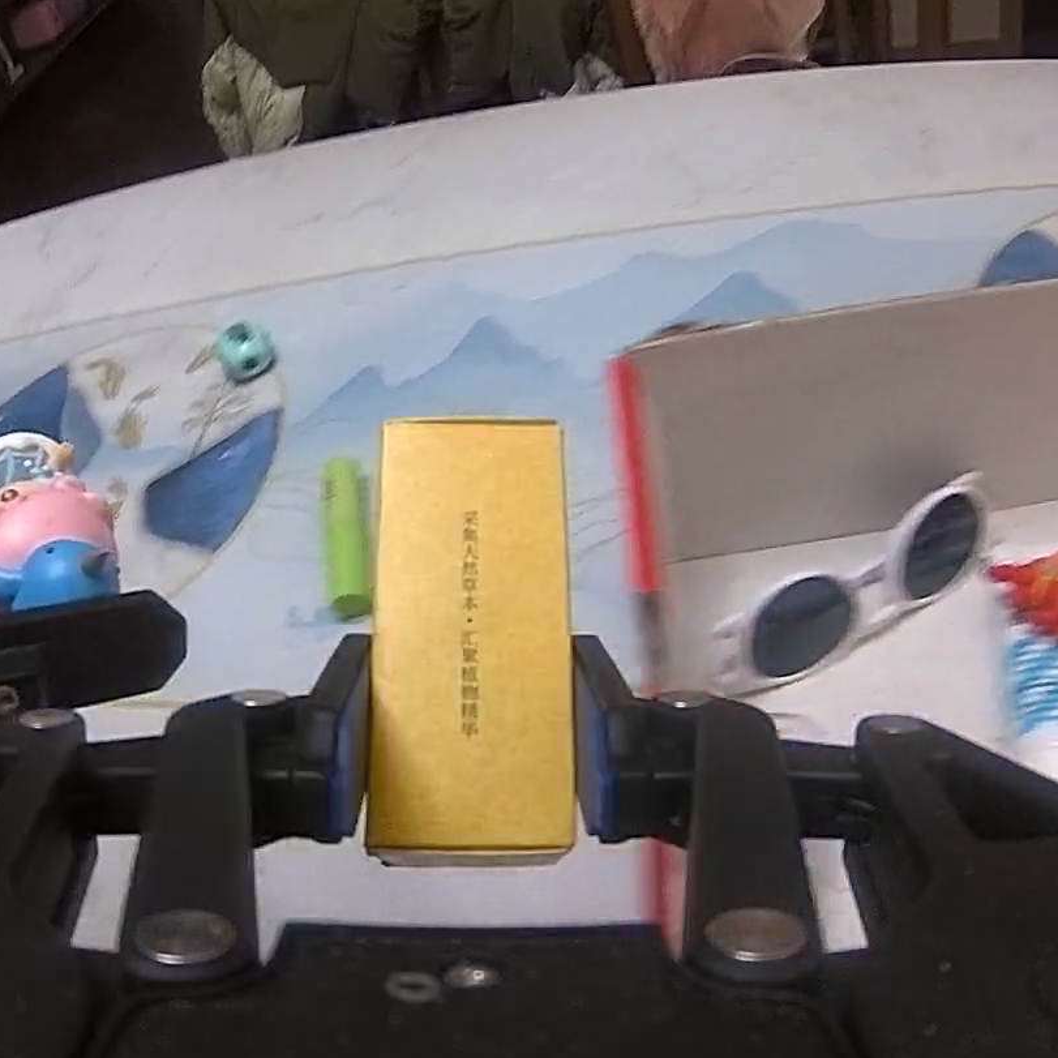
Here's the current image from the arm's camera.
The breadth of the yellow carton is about 2.7 cm.
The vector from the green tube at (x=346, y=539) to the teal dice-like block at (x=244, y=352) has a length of 16.0 cm.
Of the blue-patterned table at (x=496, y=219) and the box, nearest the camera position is the box.
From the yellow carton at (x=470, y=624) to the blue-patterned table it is 47.7 cm.
